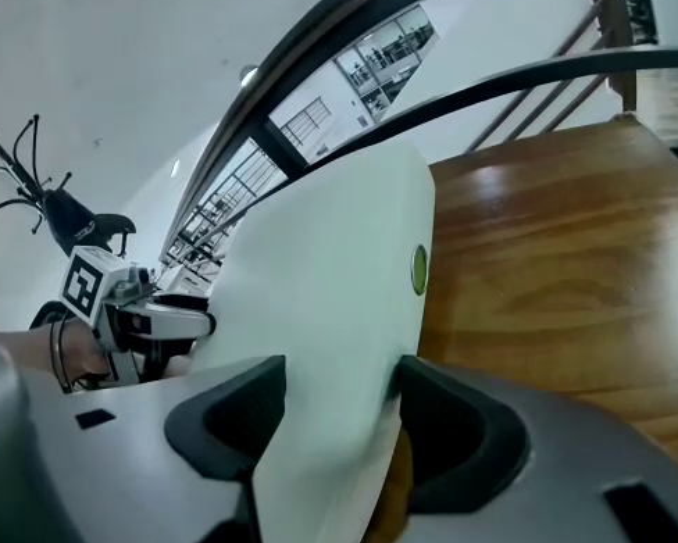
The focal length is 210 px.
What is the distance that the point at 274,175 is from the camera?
5048mm

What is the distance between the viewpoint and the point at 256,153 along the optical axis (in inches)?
182.42

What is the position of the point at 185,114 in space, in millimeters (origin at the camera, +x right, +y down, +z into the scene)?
(-3110, -3106, 2939)

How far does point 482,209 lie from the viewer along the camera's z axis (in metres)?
0.178

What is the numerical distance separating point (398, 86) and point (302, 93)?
3.077 metres

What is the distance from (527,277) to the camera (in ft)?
0.396

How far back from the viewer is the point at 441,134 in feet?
4.456

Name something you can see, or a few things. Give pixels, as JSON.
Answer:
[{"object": "case", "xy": [321, 275]}]

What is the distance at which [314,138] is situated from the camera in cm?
568.2

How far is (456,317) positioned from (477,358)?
0.035 metres

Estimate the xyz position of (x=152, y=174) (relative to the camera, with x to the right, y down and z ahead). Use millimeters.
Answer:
(-3677, -1841, 2989)

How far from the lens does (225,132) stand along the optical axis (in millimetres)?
407

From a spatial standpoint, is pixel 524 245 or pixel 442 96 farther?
pixel 442 96

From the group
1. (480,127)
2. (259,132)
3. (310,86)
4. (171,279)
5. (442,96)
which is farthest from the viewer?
(310,86)

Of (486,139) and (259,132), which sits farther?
(486,139)

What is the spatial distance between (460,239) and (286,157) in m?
0.435

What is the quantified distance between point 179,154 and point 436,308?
5222mm

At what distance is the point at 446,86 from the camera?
1.052 metres
